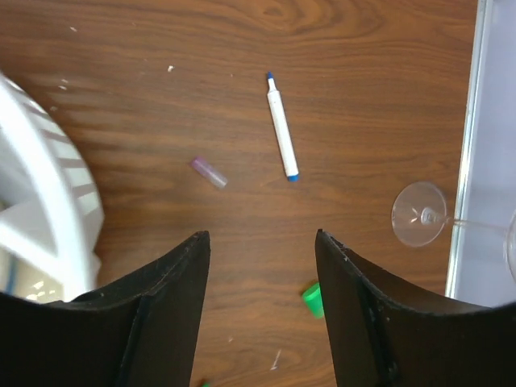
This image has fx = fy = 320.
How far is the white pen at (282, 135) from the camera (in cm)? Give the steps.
Actual span ≈ 11.0 cm
Edge pixels: (268, 73), (294, 181)
Span in pixels = √((294 - 268)² + (181 - 73)²) = 111 px
Depth = focal length · actual span / span in pixels = 320 · 11.0 / 111 = 31.7 cm
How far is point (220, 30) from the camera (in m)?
0.302
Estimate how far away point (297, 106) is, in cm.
33.0
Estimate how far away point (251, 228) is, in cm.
33.2
